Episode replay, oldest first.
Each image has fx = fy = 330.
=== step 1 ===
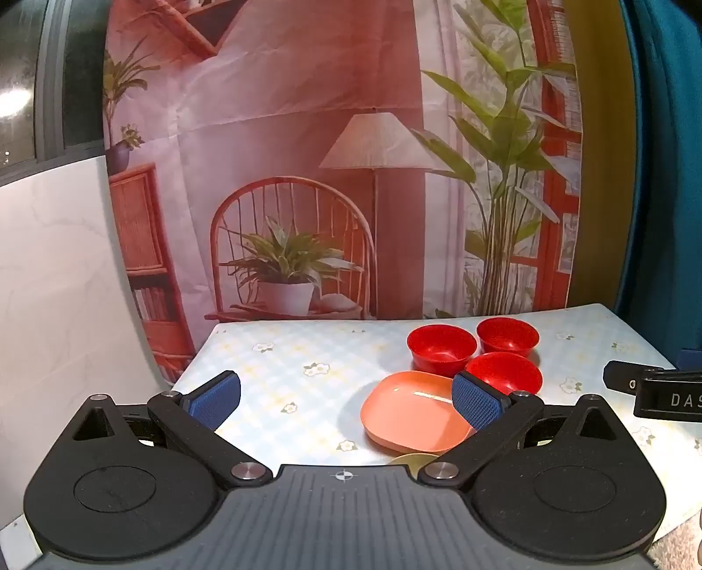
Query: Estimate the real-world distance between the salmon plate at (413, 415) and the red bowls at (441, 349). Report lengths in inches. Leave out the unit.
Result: 6.5
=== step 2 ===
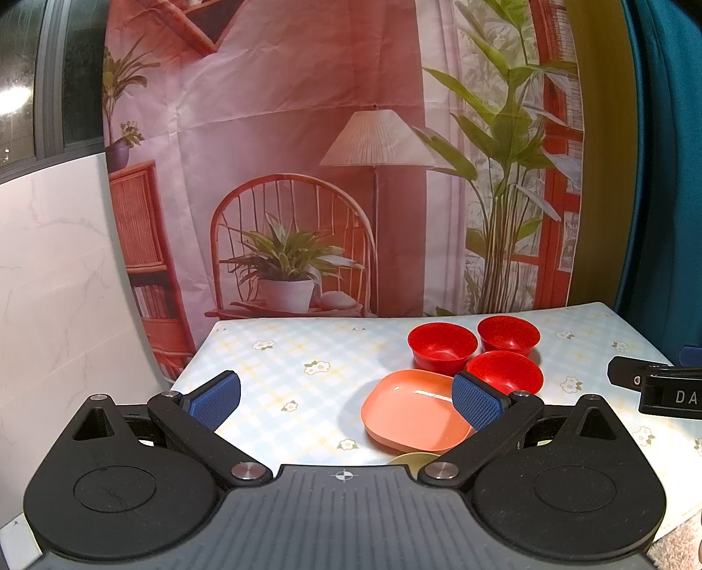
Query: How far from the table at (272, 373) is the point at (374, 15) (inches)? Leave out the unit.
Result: 30.4
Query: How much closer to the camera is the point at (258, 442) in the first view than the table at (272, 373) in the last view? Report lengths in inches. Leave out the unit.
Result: 5.8
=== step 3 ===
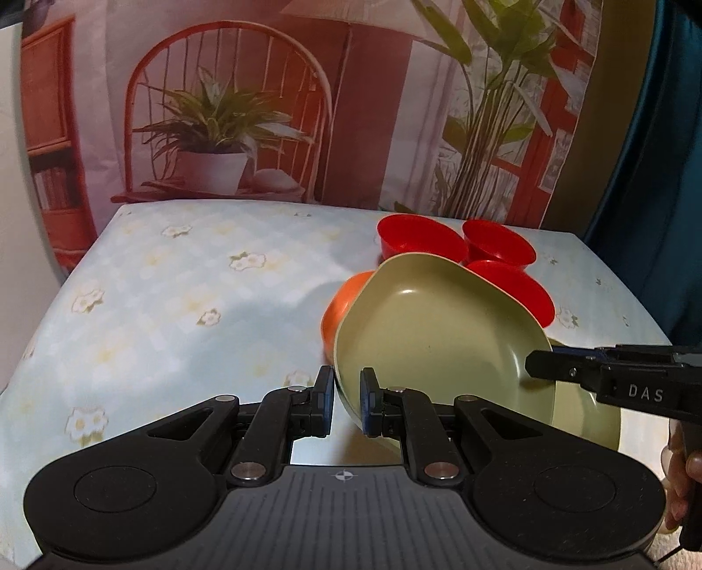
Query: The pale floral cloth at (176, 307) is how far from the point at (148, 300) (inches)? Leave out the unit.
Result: 1.5
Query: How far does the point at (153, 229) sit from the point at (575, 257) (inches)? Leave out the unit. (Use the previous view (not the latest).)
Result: 44.1
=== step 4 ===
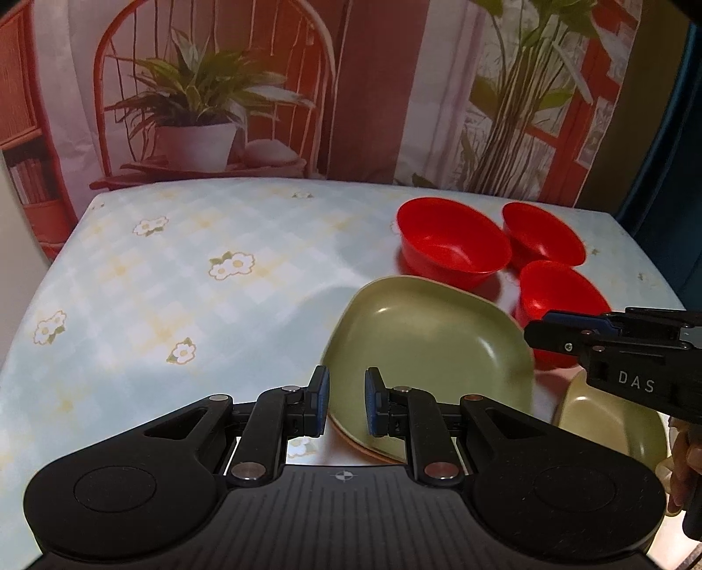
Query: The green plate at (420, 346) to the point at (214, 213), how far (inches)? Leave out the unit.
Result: 11.4
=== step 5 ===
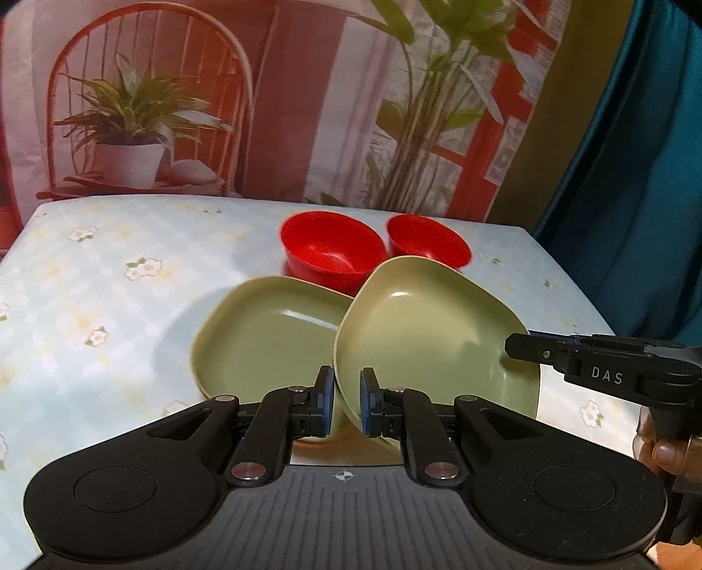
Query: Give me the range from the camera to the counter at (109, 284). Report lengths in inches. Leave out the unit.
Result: 11.6
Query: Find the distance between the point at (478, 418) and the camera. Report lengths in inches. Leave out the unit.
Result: 3.1
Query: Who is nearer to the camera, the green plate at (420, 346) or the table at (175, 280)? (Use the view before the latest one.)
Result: green plate
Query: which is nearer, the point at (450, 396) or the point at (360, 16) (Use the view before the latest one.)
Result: point at (450, 396)
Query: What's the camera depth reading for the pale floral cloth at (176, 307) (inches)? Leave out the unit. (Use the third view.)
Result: 12.6
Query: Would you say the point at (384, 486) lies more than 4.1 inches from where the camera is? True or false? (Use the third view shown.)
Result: False.
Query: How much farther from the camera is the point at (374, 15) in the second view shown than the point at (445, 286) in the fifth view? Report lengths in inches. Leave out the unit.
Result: 11.0
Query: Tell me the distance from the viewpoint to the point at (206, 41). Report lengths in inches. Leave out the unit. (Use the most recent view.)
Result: 14.1
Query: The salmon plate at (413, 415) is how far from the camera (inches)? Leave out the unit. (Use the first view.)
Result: 17.5
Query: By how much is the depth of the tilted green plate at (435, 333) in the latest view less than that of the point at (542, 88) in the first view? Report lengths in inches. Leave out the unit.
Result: 12.2
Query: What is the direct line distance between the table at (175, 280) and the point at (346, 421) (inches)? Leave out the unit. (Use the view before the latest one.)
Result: 8.4
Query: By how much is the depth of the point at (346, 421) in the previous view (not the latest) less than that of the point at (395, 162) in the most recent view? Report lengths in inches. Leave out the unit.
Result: 14.7
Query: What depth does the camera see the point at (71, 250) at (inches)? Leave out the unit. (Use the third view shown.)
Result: 25.2
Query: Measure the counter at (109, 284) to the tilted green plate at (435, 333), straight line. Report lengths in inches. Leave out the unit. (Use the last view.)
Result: 13.1
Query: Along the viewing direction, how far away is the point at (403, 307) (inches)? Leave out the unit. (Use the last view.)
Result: 9.0
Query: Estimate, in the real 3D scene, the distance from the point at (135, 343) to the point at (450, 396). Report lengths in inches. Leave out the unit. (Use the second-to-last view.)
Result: 10.1
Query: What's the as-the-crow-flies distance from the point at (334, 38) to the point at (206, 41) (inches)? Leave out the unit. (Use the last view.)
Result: 7.9
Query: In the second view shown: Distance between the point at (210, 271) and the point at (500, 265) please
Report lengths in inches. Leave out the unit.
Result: 29.1
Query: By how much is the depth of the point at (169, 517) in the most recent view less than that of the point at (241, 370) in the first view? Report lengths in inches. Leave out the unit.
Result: 21.2
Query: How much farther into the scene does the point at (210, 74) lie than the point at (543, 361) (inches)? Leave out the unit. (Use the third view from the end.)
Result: 10.4
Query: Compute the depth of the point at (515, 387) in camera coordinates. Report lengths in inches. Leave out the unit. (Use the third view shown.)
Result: 7.9
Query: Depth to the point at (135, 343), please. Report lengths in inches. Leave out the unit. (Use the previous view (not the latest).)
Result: 9.4
